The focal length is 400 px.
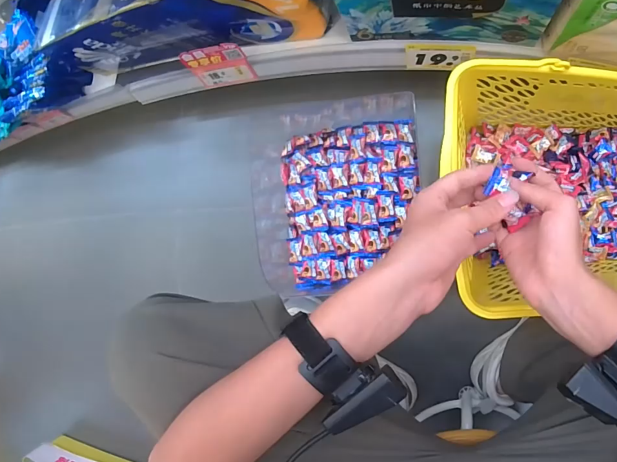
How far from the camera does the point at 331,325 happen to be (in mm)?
277

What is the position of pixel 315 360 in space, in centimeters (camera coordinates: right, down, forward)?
(0.3, 9.0, 27.0)

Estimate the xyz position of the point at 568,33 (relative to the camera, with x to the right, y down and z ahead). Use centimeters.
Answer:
(31.3, -27.8, 39.0)

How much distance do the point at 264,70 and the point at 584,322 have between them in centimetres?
57.1

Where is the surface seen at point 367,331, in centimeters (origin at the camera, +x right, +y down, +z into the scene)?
(4.2, 7.2, 27.6)

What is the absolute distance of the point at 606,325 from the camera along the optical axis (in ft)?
0.785

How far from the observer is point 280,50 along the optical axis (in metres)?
0.581

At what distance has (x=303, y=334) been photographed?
281 mm

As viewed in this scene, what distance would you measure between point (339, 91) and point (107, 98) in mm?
465

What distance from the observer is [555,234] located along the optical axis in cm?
27.4

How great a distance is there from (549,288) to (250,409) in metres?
0.251

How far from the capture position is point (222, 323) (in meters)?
0.354

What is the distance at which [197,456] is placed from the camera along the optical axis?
25.1 cm

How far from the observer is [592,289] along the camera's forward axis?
249 mm

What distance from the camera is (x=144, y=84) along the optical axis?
66.5 centimetres
